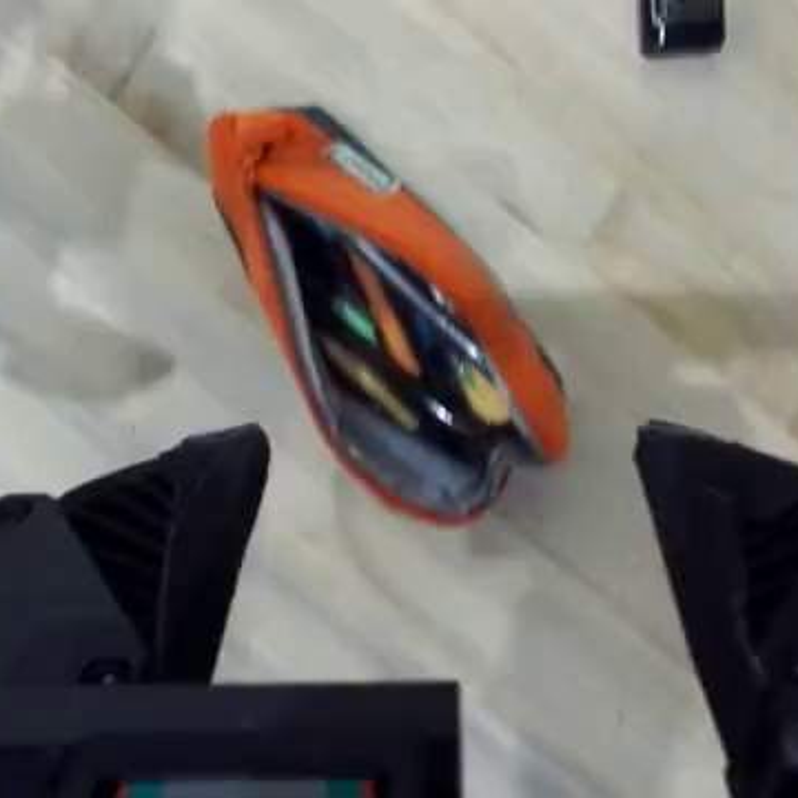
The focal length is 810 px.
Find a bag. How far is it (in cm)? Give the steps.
Location: (424, 373)
Edges: (247, 114), (498, 490)
Size in the image = sqrt((498 - 247)**2 + (490 - 114)**2) = 452 px
True size ~ 21.5 cm
Depth = focal length * true size / size in the image = 810 * 21.5 / 452 = 38.5 cm
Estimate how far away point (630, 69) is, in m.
0.420
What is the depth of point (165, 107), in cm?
43.4
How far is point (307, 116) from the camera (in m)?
0.406
